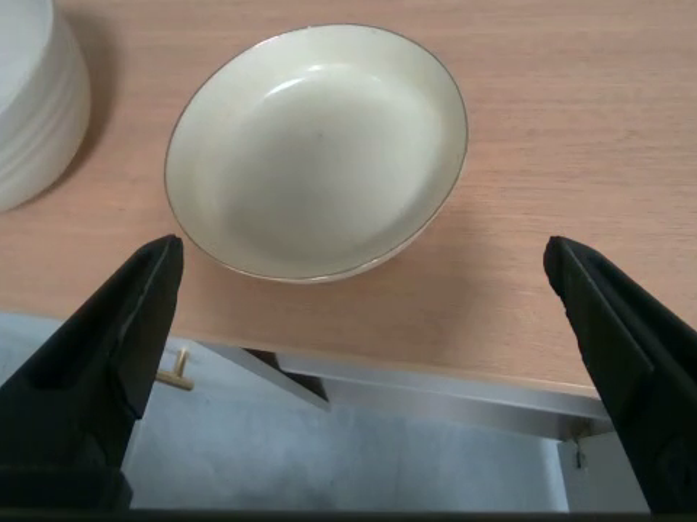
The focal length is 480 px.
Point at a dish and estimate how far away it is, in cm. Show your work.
Location: (317, 152)
Endpoints: (167, 153), (465, 153)
Size in the image = 465 - 167 = 298 px
Physical size ≈ 14.7 cm
Depth = focal length · physical size / size in the image = 480 · 14.7 / 298 = 23.7 cm
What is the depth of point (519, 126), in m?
0.23
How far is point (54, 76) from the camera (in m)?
0.23
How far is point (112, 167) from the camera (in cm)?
28.1
